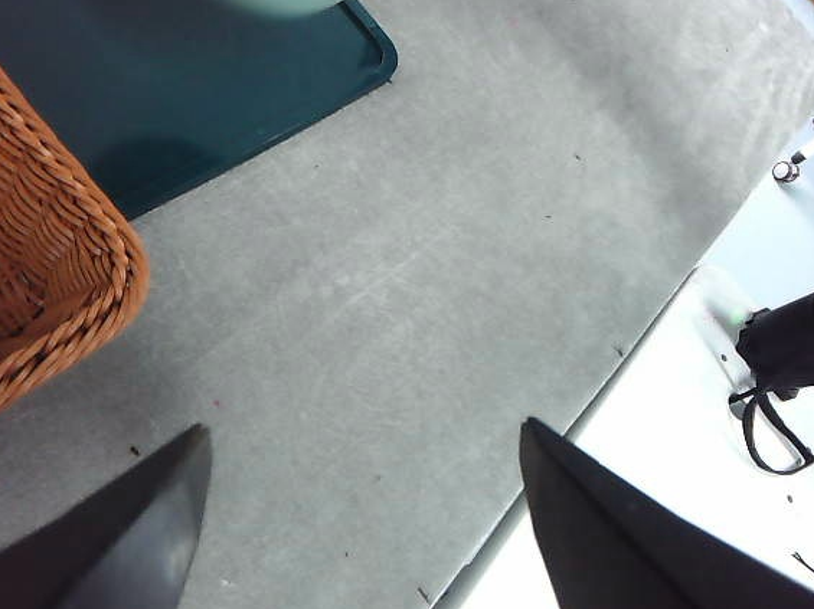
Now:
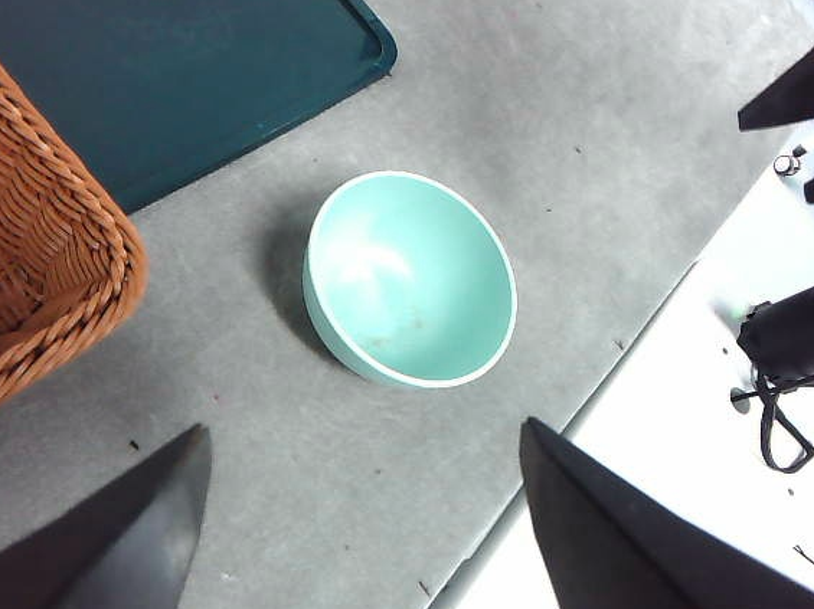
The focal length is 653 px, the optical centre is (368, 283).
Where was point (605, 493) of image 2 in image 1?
on the gripper
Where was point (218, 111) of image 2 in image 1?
[219, 117]
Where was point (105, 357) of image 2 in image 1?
[106, 363]
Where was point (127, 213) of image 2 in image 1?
[129, 219]
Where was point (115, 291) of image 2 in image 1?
[117, 297]
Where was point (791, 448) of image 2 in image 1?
[788, 455]
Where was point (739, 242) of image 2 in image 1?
[738, 249]
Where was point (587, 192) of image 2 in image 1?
[586, 198]
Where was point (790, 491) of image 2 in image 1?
[789, 498]
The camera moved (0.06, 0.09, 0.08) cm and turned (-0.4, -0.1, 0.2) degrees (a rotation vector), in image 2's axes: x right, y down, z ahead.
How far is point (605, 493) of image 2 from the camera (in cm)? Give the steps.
In image 1: it moves with the camera, so can't triangulate
Depth by eye ≈ 9.2 cm
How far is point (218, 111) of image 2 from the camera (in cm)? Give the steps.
In image 1: (219, 117)
Lens distortion: small
Without the rotation = (219, 117) rotated by (0.4, 0.1, -0.2) degrees = (219, 113)
Parallax in y = 113 - 111 = 2 px, too small to triangulate
Depth by eye ≈ 38.4 cm
